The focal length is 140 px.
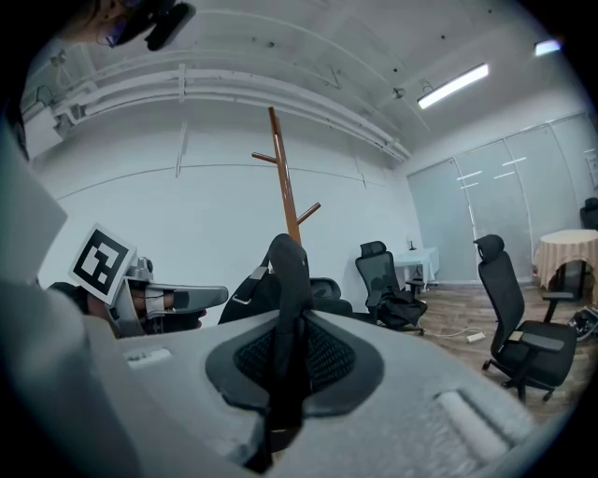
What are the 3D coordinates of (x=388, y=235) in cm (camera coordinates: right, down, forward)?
(147.3, -3.0, 217.9)

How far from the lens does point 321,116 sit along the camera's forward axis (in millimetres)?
1338

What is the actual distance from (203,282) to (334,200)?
1.61 meters

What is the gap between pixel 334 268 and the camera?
5.104 ft

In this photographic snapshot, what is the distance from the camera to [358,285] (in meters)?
1.71

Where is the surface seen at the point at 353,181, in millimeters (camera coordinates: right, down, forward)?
(771, -832, 1939)

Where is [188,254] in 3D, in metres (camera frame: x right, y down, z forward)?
(-0.884, 0.132, 0.920)

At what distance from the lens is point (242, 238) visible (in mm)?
1138

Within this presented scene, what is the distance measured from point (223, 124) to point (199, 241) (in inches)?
49.88

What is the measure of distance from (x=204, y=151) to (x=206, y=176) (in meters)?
0.29

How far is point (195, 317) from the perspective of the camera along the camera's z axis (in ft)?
0.51

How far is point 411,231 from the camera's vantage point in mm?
2545

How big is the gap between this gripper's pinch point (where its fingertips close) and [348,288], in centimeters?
173.3

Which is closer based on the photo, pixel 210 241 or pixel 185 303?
pixel 185 303

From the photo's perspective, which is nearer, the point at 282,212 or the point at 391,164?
the point at 282,212

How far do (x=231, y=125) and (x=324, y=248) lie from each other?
172.1 centimetres

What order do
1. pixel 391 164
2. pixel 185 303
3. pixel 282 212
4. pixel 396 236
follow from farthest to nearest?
pixel 391 164 > pixel 396 236 > pixel 282 212 > pixel 185 303

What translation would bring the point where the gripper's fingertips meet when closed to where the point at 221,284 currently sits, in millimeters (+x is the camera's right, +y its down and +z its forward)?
(-633, 323, 904)

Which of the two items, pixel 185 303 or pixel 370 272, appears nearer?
pixel 185 303

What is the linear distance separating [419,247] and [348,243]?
6.564ft

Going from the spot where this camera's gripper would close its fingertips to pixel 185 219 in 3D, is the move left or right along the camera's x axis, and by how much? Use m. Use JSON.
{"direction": "left", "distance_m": 0.925}

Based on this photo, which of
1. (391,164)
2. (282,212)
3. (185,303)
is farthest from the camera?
(391,164)

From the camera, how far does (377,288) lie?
1.42 m

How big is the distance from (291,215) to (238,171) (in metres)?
1.13

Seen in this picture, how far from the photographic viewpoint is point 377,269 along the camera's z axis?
151.2cm

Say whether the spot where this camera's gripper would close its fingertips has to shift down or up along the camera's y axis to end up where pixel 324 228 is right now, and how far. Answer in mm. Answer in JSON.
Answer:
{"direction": "up", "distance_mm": 157}

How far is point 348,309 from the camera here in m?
0.70
